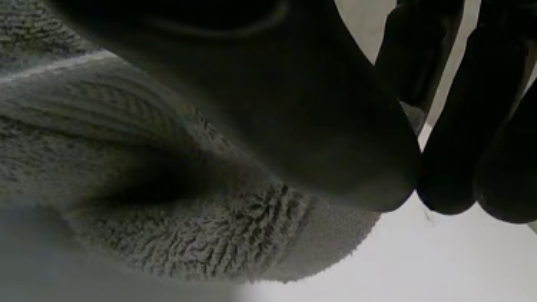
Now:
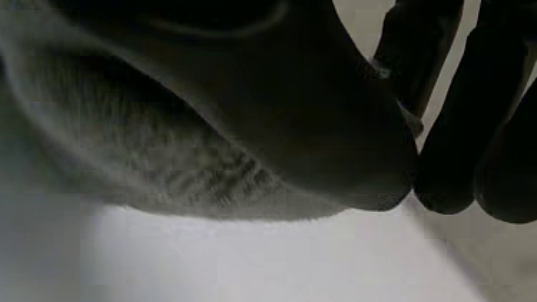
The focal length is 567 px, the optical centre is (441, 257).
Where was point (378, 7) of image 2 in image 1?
out of view
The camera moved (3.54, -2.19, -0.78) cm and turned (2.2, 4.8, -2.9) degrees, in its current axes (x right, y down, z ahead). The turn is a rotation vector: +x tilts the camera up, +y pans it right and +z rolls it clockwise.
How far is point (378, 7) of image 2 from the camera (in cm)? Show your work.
Same point in image 1: out of view, so can't triangulate
Estimated depth ≈ 74.6 cm
